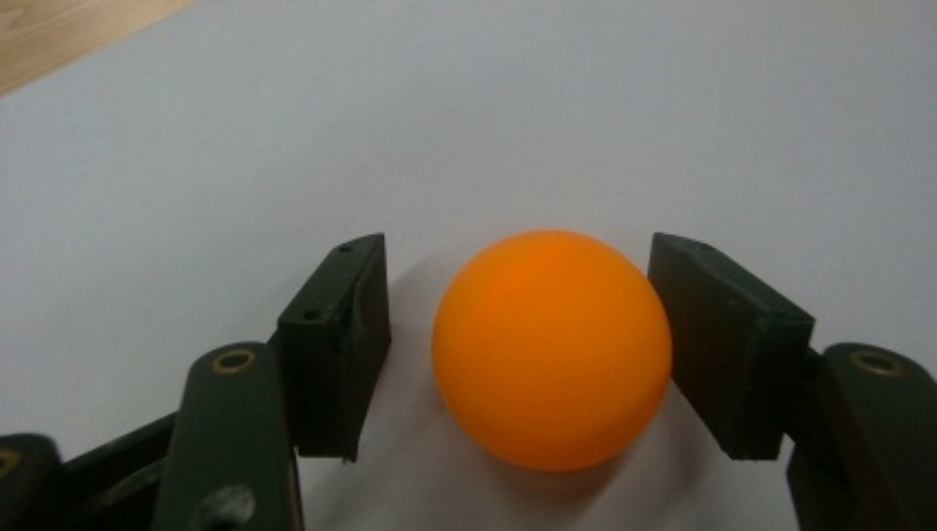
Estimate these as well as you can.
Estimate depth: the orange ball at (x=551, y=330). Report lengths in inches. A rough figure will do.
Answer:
3
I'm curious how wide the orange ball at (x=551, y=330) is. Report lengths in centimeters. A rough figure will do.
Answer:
4
